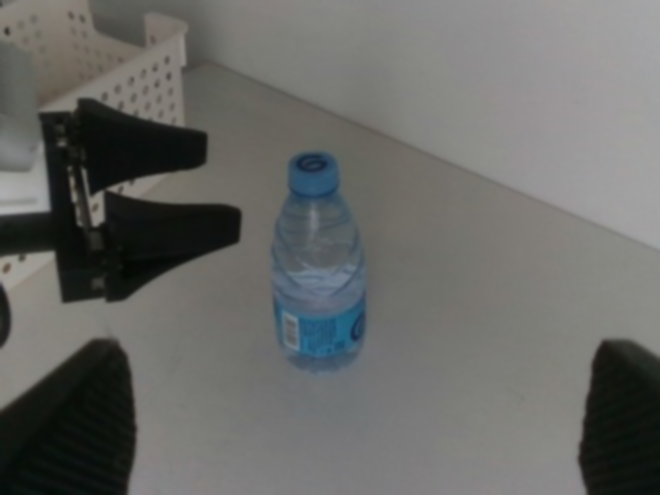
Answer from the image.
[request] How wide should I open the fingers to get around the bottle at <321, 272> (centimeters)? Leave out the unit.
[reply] 6.0
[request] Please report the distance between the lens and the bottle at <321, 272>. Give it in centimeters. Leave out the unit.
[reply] 49.9
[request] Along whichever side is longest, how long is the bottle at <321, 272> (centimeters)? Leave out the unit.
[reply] 14.3
